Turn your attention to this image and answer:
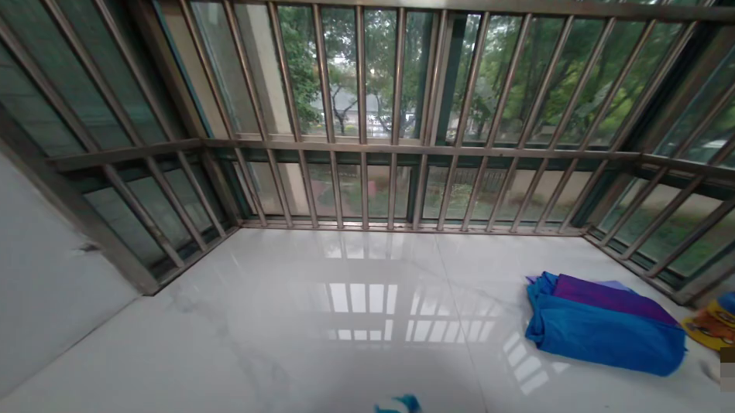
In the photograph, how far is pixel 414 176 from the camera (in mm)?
883

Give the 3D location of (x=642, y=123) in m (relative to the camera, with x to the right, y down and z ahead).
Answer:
(0.921, -0.369, 0.712)

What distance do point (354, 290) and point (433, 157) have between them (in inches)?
39.30

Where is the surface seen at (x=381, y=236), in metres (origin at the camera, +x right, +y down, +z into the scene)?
(0.063, 0.169, 1.014)

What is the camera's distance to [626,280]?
70.0 cm

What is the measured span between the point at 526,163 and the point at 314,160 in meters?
0.728

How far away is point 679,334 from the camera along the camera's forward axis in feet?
1.230

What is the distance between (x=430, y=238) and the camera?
39.45 inches

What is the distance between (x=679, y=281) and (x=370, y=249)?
1.031 meters

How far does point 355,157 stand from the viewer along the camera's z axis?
90.9cm

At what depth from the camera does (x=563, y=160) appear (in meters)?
0.734

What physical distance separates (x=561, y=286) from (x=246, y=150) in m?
1.101

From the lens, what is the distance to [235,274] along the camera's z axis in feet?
3.569

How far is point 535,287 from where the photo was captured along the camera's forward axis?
1.900 feet

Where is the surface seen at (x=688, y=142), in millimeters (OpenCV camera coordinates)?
(908, -241, 583)

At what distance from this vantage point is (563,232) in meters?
0.914

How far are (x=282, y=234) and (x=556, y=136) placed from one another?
1.078 m
